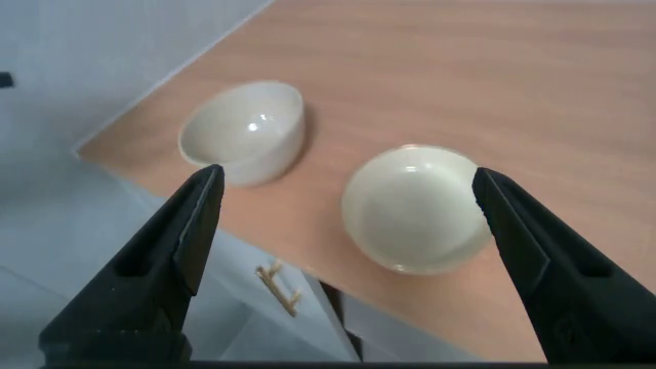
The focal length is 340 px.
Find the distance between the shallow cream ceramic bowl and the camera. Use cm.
34.7 centimeters
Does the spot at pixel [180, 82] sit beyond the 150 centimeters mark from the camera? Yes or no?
no
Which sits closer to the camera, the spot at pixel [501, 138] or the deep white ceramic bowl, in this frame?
the spot at pixel [501, 138]
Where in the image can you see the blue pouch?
not found
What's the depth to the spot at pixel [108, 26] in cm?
57.8 centimeters
